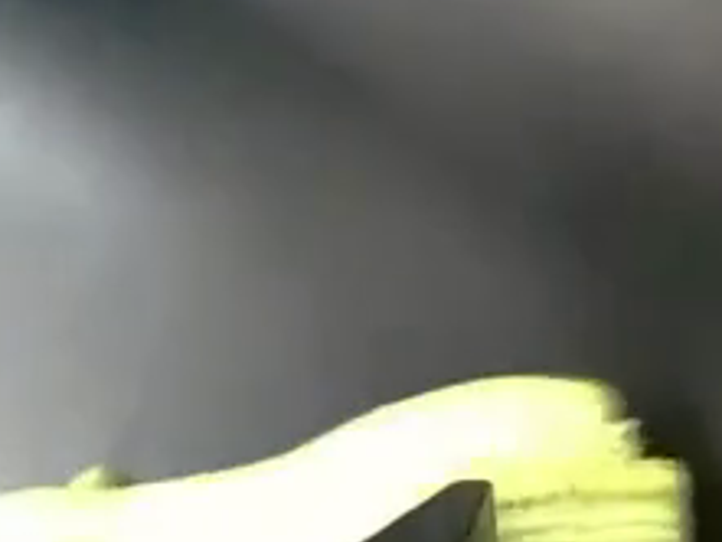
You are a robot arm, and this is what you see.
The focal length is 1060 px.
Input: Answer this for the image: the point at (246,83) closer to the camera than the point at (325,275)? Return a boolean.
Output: False
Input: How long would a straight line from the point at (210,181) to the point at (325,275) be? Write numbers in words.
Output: Five centimetres.
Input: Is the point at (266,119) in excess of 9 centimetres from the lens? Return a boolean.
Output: True
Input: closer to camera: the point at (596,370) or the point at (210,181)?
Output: The point at (596,370).
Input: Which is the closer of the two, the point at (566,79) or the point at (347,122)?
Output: The point at (566,79).
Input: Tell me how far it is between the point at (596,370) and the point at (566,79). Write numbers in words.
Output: Five centimetres.
